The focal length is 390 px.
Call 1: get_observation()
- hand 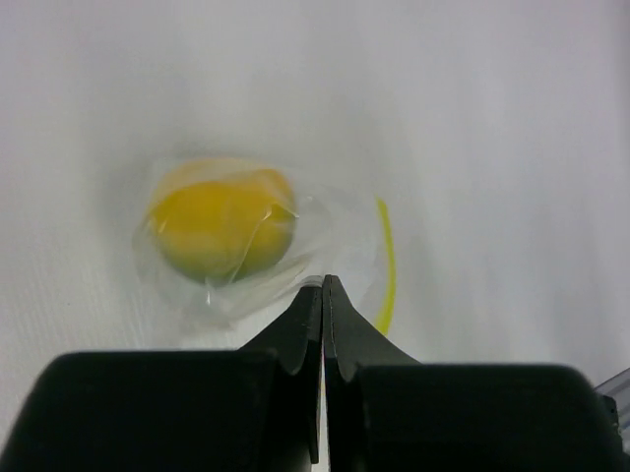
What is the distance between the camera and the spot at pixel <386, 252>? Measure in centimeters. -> around 31.5 cm
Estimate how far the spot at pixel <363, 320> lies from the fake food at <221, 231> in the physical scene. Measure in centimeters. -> around 16.7 cm
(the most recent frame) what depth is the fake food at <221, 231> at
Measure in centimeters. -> around 24.5 cm
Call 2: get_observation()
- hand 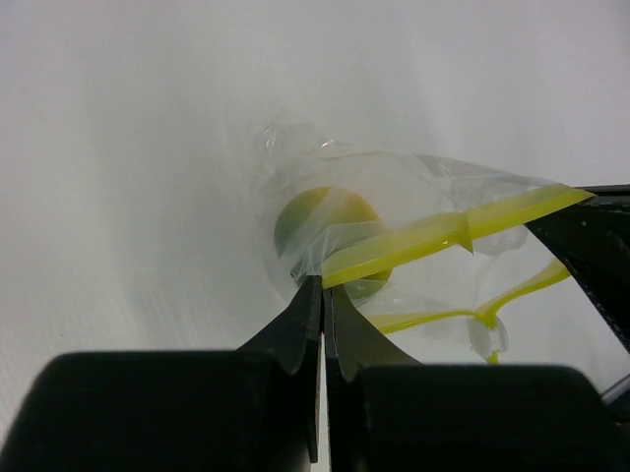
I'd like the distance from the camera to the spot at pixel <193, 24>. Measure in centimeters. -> around 25.4 cm
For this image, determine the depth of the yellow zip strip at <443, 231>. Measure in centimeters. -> around 13.4 cm
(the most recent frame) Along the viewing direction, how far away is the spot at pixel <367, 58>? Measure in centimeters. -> around 30.5 cm
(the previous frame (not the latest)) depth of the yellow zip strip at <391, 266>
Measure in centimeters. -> around 31.7 cm
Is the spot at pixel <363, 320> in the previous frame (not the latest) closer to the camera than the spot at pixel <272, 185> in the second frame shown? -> yes
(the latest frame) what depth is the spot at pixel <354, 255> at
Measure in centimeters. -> around 13.5 cm
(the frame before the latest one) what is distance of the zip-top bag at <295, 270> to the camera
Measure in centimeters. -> around 27.3 cm
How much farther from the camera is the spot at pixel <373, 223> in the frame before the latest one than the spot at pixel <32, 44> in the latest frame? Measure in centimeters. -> 9.2 cm
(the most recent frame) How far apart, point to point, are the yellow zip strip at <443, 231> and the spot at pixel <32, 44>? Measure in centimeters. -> around 24.9 cm
